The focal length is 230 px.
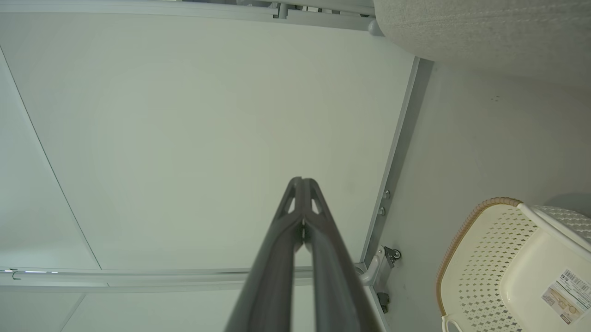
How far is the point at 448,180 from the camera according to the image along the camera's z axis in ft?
1.991

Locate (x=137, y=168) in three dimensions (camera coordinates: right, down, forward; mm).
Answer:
(-510, 11, 718)

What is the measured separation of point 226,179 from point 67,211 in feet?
1.867

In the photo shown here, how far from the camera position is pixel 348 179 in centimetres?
81.9

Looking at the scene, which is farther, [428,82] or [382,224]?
[382,224]

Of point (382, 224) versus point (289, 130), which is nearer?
point (289, 130)

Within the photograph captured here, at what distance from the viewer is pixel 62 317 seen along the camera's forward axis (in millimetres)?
750

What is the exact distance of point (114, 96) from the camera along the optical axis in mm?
616

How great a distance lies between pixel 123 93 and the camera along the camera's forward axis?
61.6 centimetres

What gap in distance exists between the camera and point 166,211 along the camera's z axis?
80.5 centimetres

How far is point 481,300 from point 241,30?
80.3 centimetres

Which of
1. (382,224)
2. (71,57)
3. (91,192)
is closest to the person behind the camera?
(71,57)

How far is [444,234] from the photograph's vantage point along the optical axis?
0.621 metres

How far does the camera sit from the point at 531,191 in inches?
15.95

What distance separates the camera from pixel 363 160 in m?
0.783

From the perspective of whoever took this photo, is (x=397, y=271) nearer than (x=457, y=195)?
No

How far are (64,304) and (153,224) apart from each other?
0.460 m

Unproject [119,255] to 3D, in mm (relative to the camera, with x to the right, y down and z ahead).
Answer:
(-702, 361, 877)

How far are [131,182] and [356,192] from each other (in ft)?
2.557

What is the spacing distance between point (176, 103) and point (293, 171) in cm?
41.3

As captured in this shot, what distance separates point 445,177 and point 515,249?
0.836 feet

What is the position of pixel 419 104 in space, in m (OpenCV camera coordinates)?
(0.379, -0.186, 0.692)

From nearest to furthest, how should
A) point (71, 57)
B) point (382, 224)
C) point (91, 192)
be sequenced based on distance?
point (71, 57)
point (91, 192)
point (382, 224)
